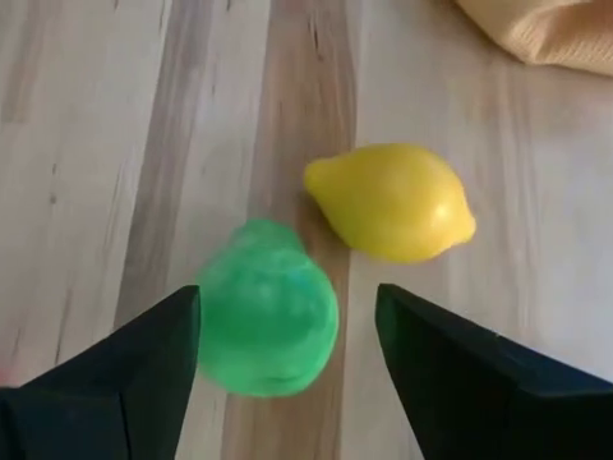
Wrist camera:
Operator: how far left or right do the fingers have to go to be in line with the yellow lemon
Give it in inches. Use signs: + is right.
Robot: +1.4
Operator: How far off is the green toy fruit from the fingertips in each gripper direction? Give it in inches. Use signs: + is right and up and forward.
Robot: (-0.3, -0.3, +0.2)
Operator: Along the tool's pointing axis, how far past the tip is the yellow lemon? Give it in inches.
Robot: 1.5
